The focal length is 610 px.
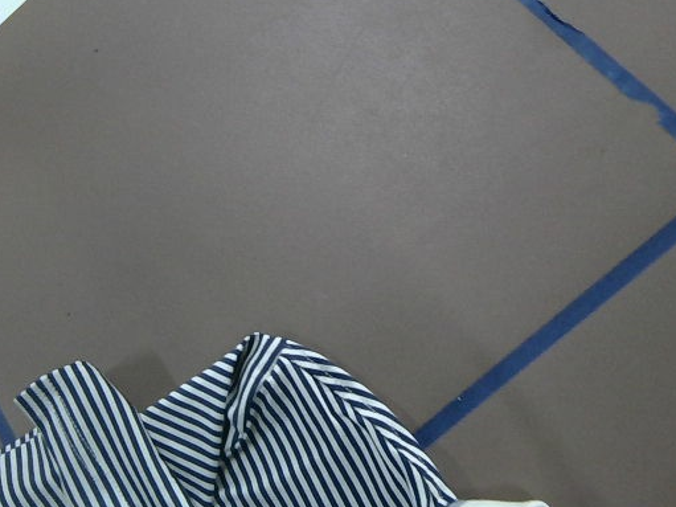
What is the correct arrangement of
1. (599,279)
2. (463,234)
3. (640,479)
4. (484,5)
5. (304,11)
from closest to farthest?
(640,479)
(599,279)
(463,234)
(484,5)
(304,11)

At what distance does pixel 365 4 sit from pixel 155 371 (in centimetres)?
24.9

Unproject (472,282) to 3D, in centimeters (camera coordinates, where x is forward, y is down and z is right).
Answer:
(31.7, 1.5, 7.0)

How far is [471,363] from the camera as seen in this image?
1.012ft

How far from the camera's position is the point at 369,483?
0.304 metres

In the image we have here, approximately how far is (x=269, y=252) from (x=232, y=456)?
0.113 meters

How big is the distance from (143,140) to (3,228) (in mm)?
112

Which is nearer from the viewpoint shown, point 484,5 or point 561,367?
point 561,367

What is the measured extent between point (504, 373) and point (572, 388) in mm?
32

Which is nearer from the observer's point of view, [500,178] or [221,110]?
[500,178]

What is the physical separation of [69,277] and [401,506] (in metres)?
0.240

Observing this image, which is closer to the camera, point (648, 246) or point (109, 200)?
point (648, 246)

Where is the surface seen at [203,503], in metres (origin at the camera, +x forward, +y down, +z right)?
(0.322, 0.132, -0.071)

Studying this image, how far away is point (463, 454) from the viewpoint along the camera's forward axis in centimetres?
30.0

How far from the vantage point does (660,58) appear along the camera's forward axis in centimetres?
31.6

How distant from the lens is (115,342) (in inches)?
14.26

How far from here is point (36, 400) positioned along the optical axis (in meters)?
0.337

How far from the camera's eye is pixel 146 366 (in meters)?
0.354

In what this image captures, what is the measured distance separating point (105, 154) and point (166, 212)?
6.3cm

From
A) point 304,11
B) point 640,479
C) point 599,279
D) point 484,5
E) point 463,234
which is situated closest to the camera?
point 640,479

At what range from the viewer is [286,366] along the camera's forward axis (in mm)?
323

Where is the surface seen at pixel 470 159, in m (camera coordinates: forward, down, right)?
(0.330, -0.051, 0.071)

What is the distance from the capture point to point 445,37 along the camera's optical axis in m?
0.349
